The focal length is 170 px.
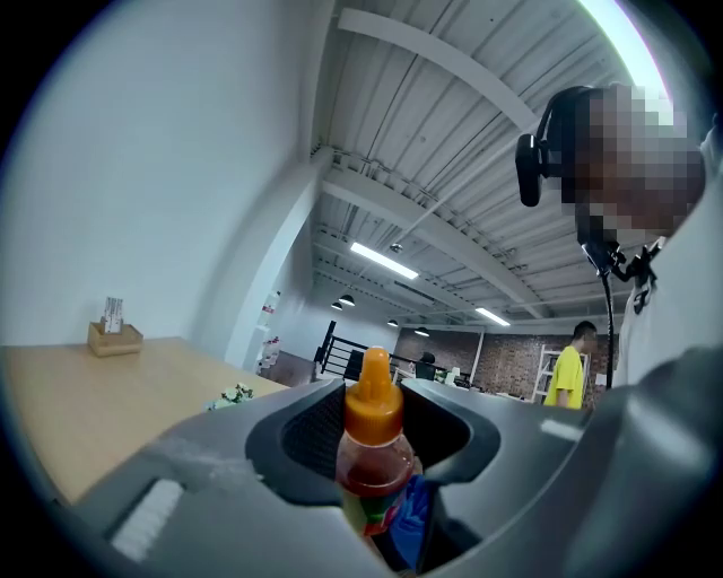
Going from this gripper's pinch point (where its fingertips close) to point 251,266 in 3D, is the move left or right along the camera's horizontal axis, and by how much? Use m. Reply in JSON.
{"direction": "left", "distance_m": 0.916}

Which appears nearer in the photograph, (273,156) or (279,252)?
(273,156)

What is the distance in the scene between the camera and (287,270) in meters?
2.871

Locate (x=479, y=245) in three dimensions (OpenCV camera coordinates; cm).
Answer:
(172.5, -70.6, 225.9)

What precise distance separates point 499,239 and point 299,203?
8.479ft

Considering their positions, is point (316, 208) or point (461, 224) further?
point (316, 208)

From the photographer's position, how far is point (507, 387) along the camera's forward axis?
10.691 feet

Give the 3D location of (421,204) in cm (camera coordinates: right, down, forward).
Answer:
(73.5, -114.3, 202.9)

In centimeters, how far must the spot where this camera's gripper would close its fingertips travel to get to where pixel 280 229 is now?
153.8

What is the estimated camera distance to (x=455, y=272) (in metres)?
3.251

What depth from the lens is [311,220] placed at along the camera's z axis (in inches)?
109.05

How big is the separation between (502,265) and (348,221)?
275.3 centimetres

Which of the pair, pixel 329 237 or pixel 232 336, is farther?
pixel 329 237

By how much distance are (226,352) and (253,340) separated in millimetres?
712

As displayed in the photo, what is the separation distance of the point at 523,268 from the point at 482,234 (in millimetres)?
1094

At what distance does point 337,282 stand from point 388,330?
2050 mm

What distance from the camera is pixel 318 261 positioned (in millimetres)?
4662

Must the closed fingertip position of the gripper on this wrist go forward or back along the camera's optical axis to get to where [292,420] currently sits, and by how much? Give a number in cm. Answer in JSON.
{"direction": "back", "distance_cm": 5.4}

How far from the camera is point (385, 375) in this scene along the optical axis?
86mm

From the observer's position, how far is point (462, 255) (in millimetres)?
2130

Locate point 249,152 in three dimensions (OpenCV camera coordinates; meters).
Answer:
(-0.719, -0.861, 0.753)

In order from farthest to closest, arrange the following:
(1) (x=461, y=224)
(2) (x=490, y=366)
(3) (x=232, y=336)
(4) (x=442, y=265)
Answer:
1. (2) (x=490, y=366)
2. (4) (x=442, y=265)
3. (1) (x=461, y=224)
4. (3) (x=232, y=336)

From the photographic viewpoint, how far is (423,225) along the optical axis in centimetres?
199.1

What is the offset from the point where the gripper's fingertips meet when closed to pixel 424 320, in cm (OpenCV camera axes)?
(183.7, 83.6, 506.9)

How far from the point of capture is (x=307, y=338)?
439.5 centimetres

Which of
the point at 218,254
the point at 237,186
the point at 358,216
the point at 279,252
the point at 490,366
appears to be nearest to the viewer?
the point at 237,186

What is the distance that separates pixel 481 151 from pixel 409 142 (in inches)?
26.92
